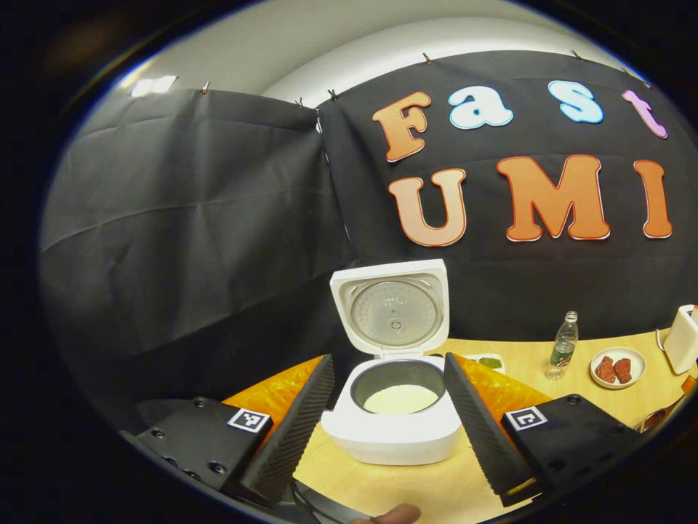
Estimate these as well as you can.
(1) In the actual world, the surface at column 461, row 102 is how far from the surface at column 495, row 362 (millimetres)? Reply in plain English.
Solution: A straight line from the surface at column 461, row 102 to the surface at column 495, row 362 would be 995 millimeters long.
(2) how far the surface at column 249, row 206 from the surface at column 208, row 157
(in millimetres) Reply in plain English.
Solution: Between the surface at column 249, row 206 and the surface at column 208, row 157, the distance is 273 millimeters.
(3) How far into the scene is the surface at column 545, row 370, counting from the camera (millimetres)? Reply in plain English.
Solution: Along the camera's viewing axis, the surface at column 545, row 370 is 400 millimeters out.
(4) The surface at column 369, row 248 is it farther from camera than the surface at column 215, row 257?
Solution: Yes
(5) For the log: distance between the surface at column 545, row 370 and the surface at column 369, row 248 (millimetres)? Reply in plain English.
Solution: The estimated distance from the surface at column 369, row 248 to the surface at column 545, row 370 is 925 millimeters.
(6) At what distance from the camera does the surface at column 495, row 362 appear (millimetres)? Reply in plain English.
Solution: The surface at column 495, row 362 sits 520 millimeters from the camera.
